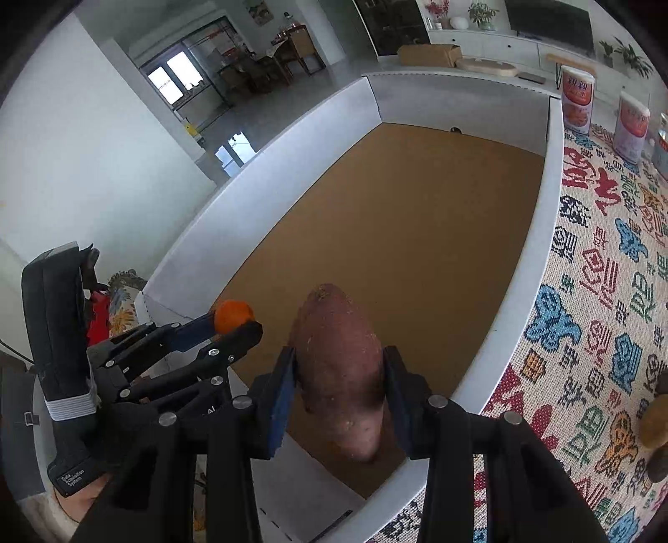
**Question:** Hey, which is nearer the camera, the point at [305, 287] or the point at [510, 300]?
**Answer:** The point at [510, 300].

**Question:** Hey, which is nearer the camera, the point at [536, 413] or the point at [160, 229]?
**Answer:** The point at [536, 413].

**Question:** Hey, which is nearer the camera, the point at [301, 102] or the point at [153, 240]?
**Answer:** The point at [153, 240].

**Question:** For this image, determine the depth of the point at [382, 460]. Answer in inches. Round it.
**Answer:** 7 inches.

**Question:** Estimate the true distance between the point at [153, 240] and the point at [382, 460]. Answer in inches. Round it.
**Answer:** 80 inches.

